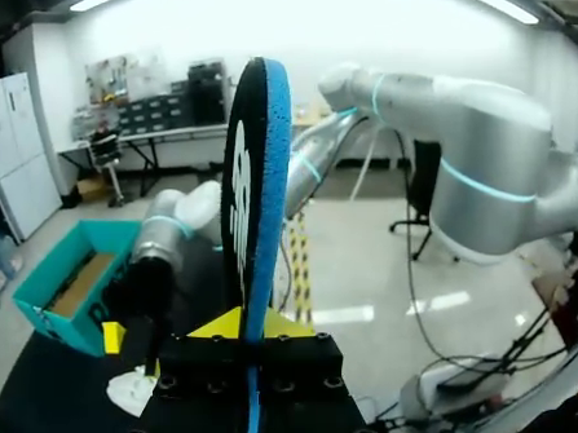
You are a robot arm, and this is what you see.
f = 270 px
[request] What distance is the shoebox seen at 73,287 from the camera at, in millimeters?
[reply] The shoebox seen at 73,287 sits about 667 mm away.
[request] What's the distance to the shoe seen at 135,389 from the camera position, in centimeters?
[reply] It's 38.3 cm away.
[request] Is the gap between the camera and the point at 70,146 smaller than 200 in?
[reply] yes
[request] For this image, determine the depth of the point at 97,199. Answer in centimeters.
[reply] Around 282.1 cm.
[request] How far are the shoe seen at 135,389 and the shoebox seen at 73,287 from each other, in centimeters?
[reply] The distance is about 51.2 cm.
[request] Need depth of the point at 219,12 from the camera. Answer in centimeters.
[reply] 230.5 cm, roughly.
